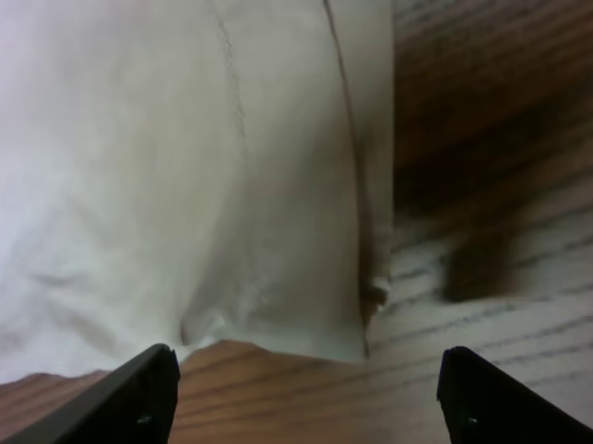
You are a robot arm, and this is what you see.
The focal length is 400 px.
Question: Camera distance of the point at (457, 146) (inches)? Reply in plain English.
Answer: Close to 3.7 inches.

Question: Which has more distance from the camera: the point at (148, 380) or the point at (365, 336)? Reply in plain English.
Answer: Looks like the point at (365, 336).

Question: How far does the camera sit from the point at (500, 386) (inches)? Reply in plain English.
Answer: Maybe 2.7 inches.

